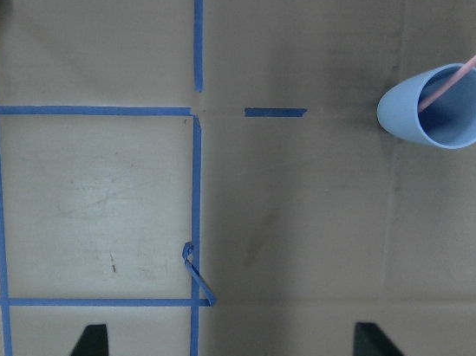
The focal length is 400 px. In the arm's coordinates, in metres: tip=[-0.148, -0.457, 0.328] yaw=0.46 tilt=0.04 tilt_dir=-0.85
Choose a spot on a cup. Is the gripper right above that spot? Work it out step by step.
Cup: pixel (429, 108)
Where the gripper would land: (209, 191)
Error right in the picture ≈ 0.253 m
Error up in the picture ≈ 0.098 m
Picture right, in the arm's axes = (cos(yaw), sin(yaw)) = (cos(0.46), sin(0.46)) = (0.896, 0.444)
Picture up, in the arm's axes = (-sin(yaw), cos(yaw)) = (-0.444, 0.896)
Move = error right × picture right + error up × picture up = 0.253 × (0.896, 0.444) + 0.098 × (-0.444, 0.896) = (0.183, 0.200) m
New position = tip + move = (-0.148, -0.457) + (0.183, 0.200) = (0.035, -0.257) m
Distance to move = √(0.183² + 0.200²) = 0.271 m
Lined up (within 0.02 m)? 0.271 ≥ 0.02, so no
